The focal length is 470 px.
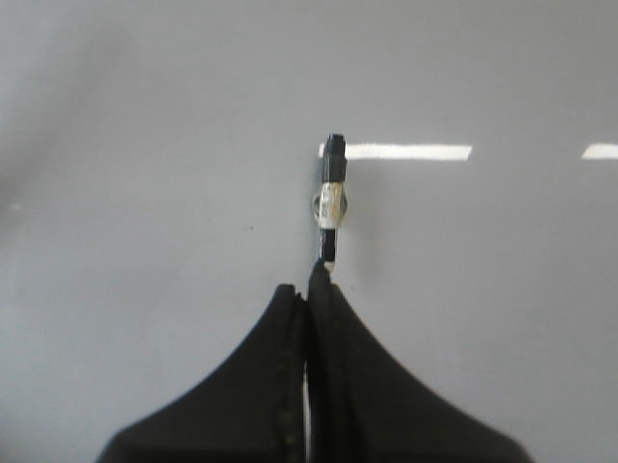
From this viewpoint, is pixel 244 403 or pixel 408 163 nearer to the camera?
pixel 244 403

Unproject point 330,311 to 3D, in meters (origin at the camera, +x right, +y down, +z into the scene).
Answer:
(0.005, 0.022, 0.103)

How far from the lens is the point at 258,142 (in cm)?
40.9

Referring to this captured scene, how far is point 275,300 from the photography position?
0.113 meters

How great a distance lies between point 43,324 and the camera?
0.413m

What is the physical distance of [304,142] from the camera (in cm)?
41.0

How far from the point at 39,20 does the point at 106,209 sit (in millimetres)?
167

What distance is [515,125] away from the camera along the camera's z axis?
0.415 m

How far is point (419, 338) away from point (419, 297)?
0.037 m

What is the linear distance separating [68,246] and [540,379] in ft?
1.418

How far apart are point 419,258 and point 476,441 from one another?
36.8 centimetres

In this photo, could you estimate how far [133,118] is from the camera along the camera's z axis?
405mm

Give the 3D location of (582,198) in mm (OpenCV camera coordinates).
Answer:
(239, -10, 419)

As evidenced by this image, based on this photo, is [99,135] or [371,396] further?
[99,135]

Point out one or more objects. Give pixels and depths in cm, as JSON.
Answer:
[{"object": "board", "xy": [145, 192], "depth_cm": 40.9}, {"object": "marker", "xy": [332, 188], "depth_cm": 39.0}]

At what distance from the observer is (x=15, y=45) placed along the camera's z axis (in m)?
0.399

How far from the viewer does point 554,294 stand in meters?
0.423

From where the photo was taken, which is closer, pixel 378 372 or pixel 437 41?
pixel 378 372
